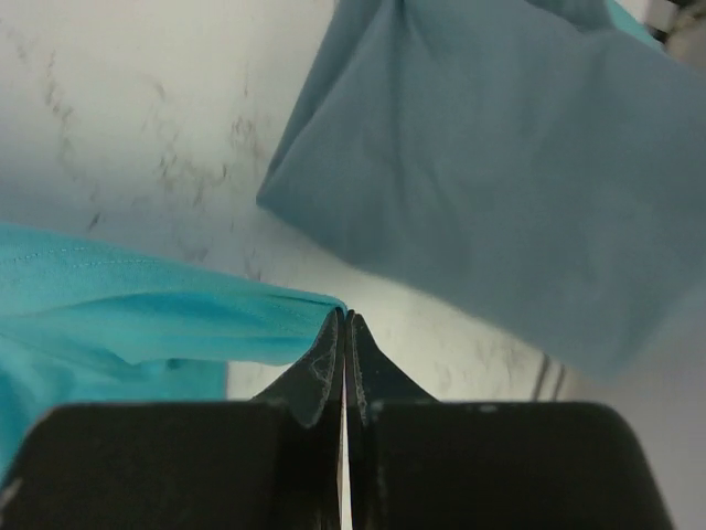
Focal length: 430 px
### So how far away from us is the spot at pixel column 173, row 187 in this picture, in mm? Digits only.
249

### Camera-to-folded grey-blue shirt at column 496, row 166 range, in mm? Digits only.
227

### Depth estimate for the spot at pixel column 237, row 32, please. Use mm. Digits only.
246

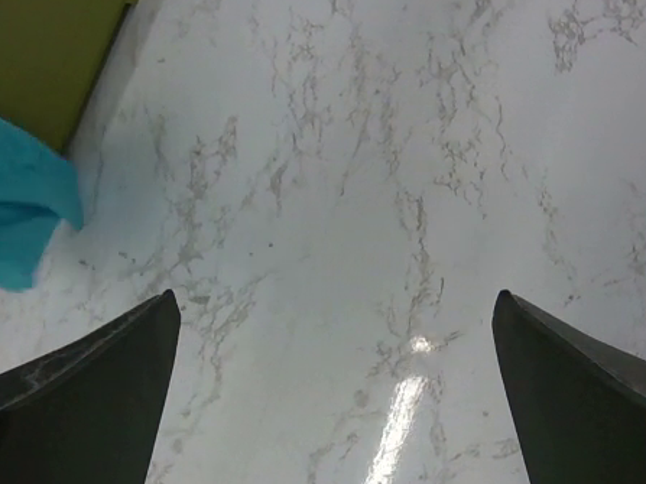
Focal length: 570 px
### So how far away from us is the spot at pixel column 279, row 308 in this picture, in mm? Digits only.
498

### Camera-to-olive bin at column 28, row 26 range, in mm? Digits only.
598

### Depth estimate for the spot at pixel column 522, row 148, please. Use mm. Digits only.
417

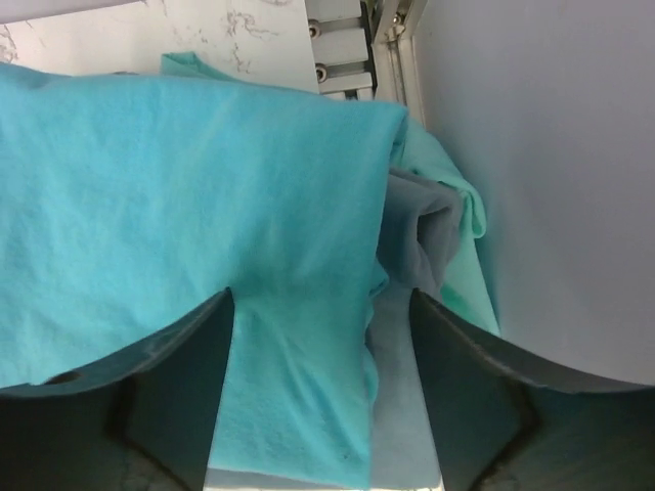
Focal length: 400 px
### So how far away from us is the grey-blue cloth at column 415, row 235 in this picture, in mm? Digits only.
153

### Camera-to-metal frame post at column 348, row 41 range, in mm? Digits only.
271

### Depth estimate for the spot at pixel column 154, row 129, please. Use mm. Digits only.
157

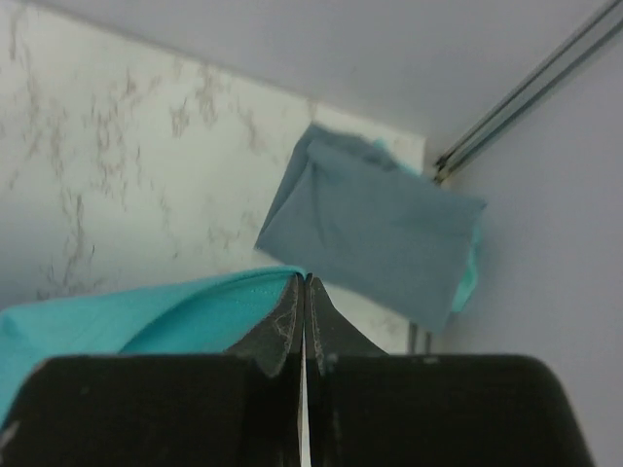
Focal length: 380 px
### So how far away from us is the folded grey-blue t-shirt at column 374, row 229 in this picture, in mm? Digits only.
482

### Camera-to-spot at pixel column 327, row 21 range, in mm? Digits only.
474

### Depth estimate for the spot at pixel column 79, row 140, please. Use mm. Digits only.
478

